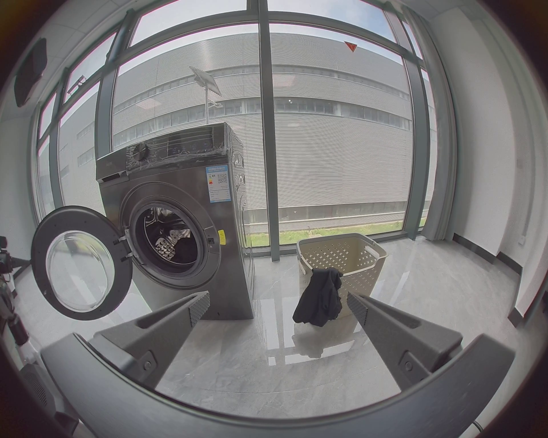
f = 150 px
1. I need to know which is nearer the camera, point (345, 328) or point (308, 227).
point (345, 328)
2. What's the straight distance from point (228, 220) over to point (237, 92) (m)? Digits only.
0.982
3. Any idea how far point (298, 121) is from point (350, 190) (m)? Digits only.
0.681
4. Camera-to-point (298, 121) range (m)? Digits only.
0.915
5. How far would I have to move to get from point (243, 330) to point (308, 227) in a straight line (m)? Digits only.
0.878
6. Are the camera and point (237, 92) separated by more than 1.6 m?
no
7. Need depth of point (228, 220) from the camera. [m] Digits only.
0.464
